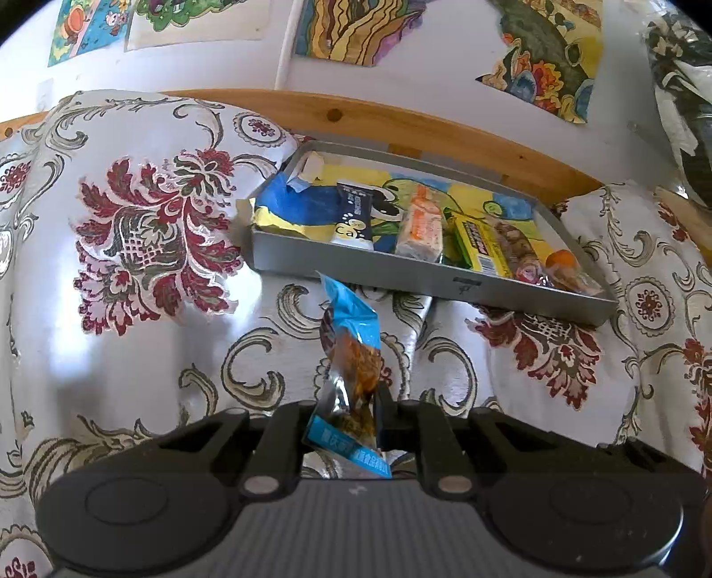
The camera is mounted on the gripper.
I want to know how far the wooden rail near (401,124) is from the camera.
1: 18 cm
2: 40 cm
2
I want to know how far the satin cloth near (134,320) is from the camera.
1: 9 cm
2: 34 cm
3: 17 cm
3
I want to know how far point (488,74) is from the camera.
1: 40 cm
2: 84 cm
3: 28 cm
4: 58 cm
1
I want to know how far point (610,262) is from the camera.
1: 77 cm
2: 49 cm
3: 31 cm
3
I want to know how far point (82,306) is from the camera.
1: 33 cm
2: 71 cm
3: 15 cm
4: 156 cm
3
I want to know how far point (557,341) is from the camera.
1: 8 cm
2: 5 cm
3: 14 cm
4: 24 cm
4
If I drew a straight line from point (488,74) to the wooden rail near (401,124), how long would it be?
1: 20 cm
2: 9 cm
1
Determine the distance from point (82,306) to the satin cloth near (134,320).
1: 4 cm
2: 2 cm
1
